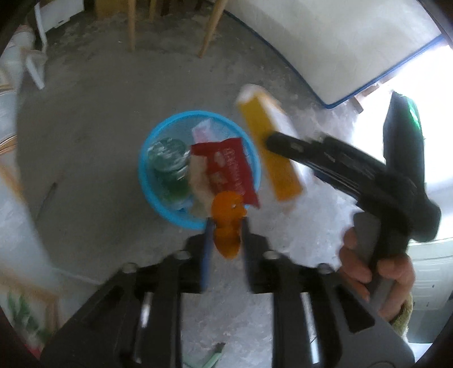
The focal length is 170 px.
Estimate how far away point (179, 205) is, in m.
0.372
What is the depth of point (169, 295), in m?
0.052
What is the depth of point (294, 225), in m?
0.647
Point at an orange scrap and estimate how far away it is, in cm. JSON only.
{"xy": [227, 226], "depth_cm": 11.9}
